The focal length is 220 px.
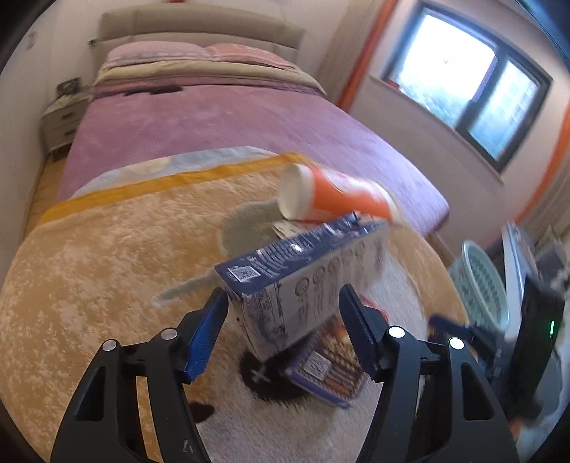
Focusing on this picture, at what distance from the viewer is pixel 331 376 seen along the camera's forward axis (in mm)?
126

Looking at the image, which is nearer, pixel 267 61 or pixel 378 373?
pixel 378 373

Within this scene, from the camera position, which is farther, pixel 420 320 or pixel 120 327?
pixel 420 320

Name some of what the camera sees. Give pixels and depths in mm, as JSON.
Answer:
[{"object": "grey carton", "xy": [299, 281], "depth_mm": 113}]

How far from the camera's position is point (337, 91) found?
195.4cm

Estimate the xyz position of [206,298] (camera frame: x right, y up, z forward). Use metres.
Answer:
(-0.057, -0.045, 0.146)

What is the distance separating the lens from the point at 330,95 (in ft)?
6.706

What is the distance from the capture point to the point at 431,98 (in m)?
1.408

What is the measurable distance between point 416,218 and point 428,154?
51.41 inches

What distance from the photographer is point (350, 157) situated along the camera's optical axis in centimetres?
85.7

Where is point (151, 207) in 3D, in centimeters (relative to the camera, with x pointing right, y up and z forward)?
(-12.2, 2.5, 17.1)

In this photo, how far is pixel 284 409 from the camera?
11.7 cm

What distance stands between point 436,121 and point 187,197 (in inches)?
82.23

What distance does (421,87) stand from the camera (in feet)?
4.708

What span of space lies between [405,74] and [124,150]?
2401 mm

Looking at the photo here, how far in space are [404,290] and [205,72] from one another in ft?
4.559

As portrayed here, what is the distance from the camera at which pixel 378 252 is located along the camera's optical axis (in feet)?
0.525

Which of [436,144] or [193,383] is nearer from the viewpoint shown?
[193,383]
